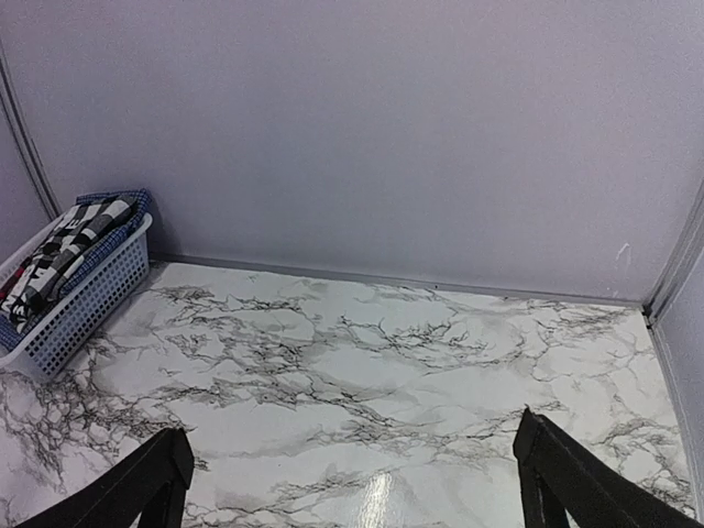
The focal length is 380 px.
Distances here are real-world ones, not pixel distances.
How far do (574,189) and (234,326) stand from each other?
49.4 cm

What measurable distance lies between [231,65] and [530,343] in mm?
528

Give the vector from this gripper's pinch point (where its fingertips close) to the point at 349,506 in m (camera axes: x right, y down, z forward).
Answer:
(0.006, 0.186, 0.221)

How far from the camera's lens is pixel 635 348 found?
41.4cm

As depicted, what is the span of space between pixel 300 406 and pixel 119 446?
9.14 inches

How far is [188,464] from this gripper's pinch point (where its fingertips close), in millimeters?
47

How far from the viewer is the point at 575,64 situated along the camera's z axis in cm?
32.6

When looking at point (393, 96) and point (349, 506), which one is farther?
point (393, 96)

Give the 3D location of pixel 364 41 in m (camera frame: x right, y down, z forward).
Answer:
(0.025, -0.246, 0.376)

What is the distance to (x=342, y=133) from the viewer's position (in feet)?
1.488

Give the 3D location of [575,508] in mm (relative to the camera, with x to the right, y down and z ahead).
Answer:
(50, 53, 59)

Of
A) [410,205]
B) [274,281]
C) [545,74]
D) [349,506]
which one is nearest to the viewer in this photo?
[349,506]

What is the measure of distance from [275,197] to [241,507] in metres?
0.405

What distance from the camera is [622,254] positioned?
45.4cm

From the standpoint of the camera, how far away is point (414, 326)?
19.42 inches

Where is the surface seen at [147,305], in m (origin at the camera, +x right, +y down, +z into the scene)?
(-0.314, 0.071, 0.555)

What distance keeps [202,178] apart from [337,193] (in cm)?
21.2

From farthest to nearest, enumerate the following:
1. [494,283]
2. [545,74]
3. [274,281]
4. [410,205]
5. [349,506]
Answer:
1. [274,281]
2. [494,283]
3. [410,205]
4. [545,74]
5. [349,506]

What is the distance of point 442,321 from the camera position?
494 mm

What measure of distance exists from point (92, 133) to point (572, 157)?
0.738 m

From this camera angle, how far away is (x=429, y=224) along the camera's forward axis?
509 millimetres

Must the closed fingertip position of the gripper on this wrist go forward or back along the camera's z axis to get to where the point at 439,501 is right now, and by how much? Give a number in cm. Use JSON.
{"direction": "forward", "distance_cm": 21.7}

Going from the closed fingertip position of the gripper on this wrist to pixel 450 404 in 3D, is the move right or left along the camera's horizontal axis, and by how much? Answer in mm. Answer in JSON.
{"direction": "right", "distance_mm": 121}

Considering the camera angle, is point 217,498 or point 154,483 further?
point 217,498

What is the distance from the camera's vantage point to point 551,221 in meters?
0.457

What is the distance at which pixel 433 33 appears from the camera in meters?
0.352
